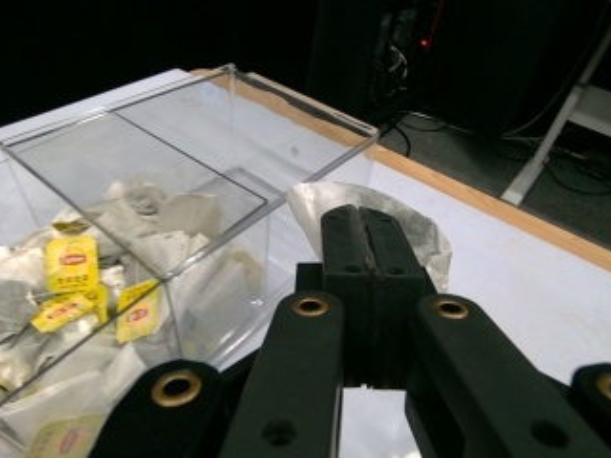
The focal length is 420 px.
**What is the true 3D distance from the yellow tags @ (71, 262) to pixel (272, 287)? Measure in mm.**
I'd say 124 mm.

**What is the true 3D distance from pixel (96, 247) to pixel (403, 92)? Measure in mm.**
I'd say 1813 mm.

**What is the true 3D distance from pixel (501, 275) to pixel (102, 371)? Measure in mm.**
I'd say 313 mm.

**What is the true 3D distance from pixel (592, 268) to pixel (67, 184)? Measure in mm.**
I'd say 440 mm.

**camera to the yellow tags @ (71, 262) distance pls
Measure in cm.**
25.0 cm.

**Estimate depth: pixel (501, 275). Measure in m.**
0.359 m or so.

